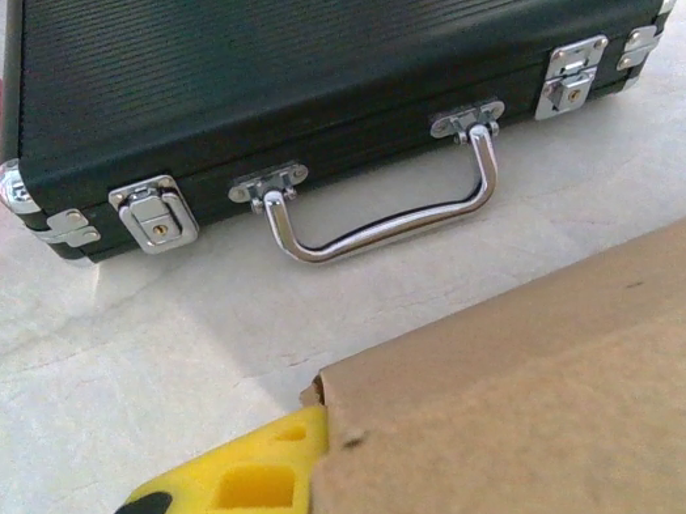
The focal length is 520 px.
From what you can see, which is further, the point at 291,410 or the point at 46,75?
the point at 46,75

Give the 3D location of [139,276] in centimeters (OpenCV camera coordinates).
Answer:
(-9.5, 0.9, 23.8)

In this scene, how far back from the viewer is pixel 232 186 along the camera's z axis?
8.59 inches

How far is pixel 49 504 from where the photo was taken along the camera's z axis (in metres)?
0.189

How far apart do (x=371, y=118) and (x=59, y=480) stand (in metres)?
0.188

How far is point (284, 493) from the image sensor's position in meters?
0.073

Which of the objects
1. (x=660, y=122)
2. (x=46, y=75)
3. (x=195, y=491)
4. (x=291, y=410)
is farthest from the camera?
(x=660, y=122)

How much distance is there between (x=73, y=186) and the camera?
0.636 ft

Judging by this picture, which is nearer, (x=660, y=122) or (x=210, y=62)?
(x=210, y=62)

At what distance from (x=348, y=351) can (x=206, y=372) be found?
0.194 ft

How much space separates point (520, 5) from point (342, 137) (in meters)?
0.093

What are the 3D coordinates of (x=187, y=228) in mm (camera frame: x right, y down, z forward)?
(-68, -13, 223)

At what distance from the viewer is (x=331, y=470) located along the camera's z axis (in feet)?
0.226

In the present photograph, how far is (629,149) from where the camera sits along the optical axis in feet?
0.821

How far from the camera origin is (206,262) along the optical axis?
0.239 m

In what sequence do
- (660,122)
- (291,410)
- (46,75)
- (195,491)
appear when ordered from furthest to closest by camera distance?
(660,122), (46,75), (291,410), (195,491)

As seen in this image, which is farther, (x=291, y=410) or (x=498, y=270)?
(x=498, y=270)

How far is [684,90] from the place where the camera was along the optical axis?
10.52 inches

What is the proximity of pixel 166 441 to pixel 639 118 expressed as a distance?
0.878ft

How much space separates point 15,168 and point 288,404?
5.41 inches

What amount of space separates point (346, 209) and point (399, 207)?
1.00 inches

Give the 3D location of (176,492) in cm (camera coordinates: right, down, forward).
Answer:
(-2.1, 2.9, 6.4)

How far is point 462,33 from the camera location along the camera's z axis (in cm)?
21.0
